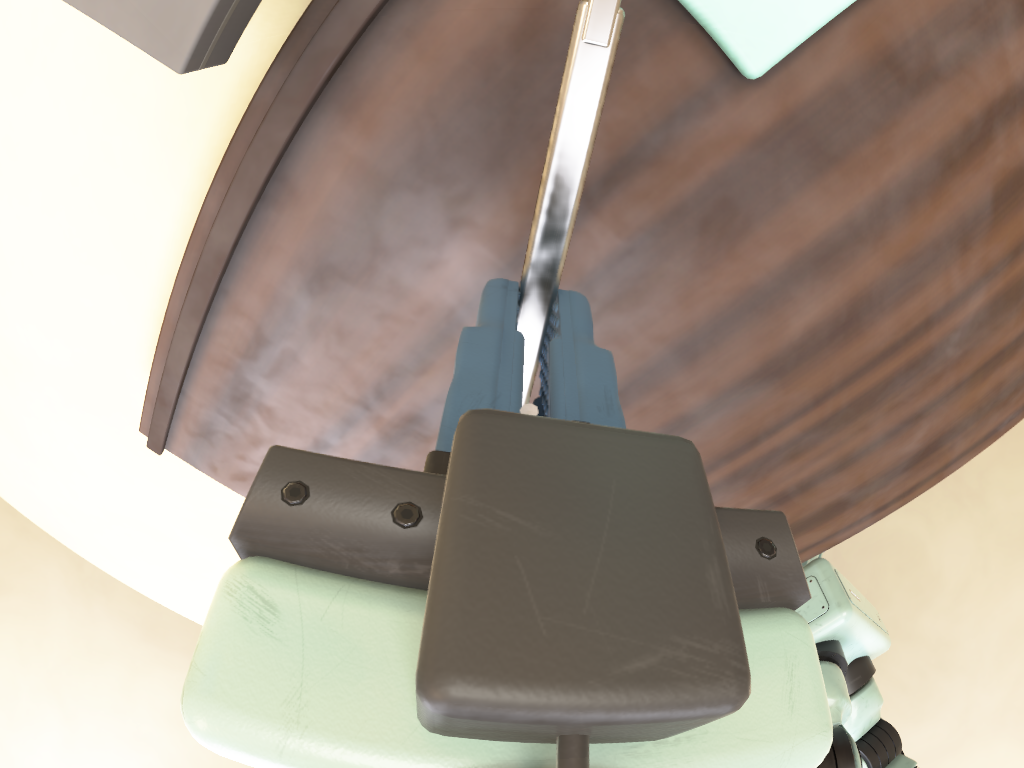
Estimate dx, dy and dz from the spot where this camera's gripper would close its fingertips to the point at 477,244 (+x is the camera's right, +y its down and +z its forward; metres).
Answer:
(-0.021, -0.038, 0.038)

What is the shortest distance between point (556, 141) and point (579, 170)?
0.033 feet

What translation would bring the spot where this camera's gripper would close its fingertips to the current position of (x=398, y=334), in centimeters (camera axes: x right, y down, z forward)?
(-6.1, -0.3, 7.1)

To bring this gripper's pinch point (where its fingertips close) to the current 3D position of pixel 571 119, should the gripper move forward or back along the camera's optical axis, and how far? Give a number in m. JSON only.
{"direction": "back", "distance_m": 0.048}

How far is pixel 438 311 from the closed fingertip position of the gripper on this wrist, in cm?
7.4

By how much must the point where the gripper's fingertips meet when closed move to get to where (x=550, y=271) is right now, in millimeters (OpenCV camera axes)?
(5, -12, -18)

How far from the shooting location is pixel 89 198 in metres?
0.219

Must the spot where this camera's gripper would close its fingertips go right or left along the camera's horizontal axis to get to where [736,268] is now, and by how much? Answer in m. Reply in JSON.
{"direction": "right", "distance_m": 0.095}

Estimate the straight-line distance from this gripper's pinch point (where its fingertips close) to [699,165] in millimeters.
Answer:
95

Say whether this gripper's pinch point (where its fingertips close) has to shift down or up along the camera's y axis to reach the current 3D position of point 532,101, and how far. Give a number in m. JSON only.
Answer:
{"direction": "up", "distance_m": 0.083}

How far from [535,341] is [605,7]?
10.3cm

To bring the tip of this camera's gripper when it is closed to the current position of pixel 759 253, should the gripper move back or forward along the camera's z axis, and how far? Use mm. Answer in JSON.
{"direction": "forward", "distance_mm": 31}

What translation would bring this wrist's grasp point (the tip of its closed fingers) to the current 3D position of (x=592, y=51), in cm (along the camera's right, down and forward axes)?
(1.4, -6.1, -6.0)

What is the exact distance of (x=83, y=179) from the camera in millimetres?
209

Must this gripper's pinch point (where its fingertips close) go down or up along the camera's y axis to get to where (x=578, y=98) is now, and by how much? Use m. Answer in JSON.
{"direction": "up", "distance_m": 0.051}

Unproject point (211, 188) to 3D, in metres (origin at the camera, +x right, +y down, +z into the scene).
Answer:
(-0.137, -0.089, 0.176)

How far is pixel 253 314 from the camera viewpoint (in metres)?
0.222

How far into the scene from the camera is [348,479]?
0.232 feet

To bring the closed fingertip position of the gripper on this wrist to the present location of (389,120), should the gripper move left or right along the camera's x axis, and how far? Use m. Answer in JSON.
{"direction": "left", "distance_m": 0.053}
